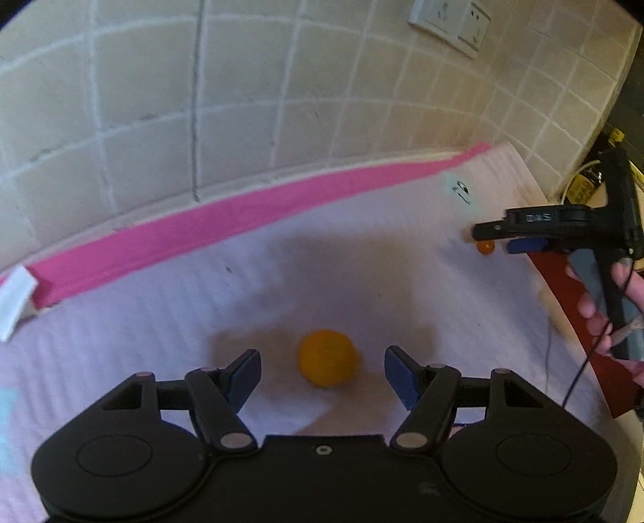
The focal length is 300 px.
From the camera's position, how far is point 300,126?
0.255 m

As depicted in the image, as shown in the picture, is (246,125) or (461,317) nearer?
(246,125)

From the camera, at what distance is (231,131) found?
0.214m

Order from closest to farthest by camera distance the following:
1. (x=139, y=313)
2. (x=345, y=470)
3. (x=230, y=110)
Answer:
(x=345, y=470) → (x=139, y=313) → (x=230, y=110)

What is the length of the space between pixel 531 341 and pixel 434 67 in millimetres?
343

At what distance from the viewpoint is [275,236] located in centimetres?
25.1

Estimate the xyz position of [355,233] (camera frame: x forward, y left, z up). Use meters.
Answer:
(0.279, -0.030, 0.043)

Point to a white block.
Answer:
[14,305]

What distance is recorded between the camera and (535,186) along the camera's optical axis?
0.412 meters

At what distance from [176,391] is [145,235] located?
16.0 cm

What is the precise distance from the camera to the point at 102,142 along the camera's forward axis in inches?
5.74

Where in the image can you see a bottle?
(583,185)

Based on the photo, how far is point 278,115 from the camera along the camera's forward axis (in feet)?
0.757

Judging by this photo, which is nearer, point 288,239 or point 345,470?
point 345,470

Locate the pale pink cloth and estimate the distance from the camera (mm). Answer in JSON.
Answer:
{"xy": [281, 281], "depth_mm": 226}

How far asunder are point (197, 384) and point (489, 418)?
0.085 metres

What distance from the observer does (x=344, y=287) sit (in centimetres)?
24.0

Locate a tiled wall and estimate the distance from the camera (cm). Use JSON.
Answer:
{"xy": [281, 81], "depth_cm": 20.4}

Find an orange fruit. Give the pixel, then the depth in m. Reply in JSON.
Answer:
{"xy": [327, 357], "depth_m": 0.177}

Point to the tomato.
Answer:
(485, 246)

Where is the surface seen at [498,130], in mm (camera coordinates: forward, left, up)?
(441, -329, 280)

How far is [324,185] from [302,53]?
0.137 meters

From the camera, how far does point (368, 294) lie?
243 millimetres
